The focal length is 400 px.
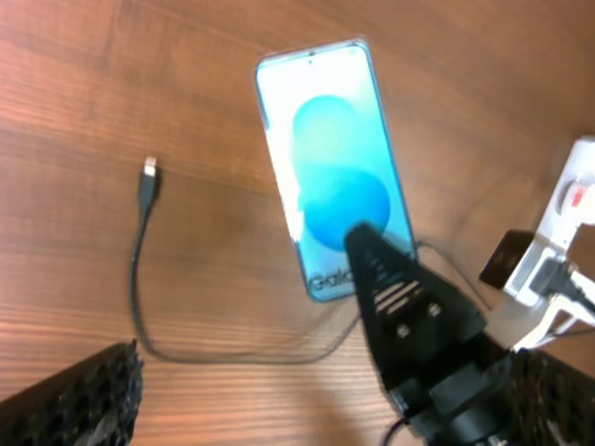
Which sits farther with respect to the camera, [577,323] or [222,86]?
[577,323]

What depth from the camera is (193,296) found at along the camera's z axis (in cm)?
35.1

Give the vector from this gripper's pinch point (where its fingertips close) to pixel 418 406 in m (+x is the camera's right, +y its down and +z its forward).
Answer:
(0.055, 0.062, 0.108)

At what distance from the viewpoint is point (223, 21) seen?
297 millimetres

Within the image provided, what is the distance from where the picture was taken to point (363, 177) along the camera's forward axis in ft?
0.77

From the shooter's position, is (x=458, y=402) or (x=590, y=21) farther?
(x=590, y=21)

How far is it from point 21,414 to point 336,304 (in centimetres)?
36.3

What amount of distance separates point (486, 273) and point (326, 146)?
0.14 meters

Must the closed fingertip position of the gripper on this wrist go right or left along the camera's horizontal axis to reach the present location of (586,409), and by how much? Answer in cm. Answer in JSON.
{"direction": "right", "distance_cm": 4.5}

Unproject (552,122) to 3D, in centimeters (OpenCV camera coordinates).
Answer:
(31.4, -12.5, 46.5)

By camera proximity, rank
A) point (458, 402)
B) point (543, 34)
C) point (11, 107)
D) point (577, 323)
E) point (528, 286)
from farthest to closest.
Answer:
point (577, 323) > point (543, 34) > point (11, 107) > point (528, 286) > point (458, 402)

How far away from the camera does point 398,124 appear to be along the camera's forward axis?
38.0 centimetres

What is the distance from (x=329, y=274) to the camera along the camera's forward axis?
239 millimetres

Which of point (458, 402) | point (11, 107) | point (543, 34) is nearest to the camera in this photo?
point (458, 402)

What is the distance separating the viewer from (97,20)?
0.883ft

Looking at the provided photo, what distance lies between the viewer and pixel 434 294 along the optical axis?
219 mm

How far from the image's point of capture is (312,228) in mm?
236

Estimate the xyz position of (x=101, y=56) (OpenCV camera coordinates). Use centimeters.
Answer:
(-12.8, -11.0, 27.6)

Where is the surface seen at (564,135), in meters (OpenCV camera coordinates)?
(0.342, -0.112, 0.481)

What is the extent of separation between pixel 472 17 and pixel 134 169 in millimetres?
340

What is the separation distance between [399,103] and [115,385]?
0.35 meters

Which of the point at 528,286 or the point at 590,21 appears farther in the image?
the point at 590,21

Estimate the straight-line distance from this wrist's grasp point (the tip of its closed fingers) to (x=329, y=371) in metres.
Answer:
0.37

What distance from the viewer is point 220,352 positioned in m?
0.38

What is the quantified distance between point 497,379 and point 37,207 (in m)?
0.31

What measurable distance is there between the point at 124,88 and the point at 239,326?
0.22m

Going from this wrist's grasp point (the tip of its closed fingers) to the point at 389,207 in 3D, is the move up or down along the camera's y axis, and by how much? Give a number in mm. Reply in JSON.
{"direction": "up", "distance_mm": 43}
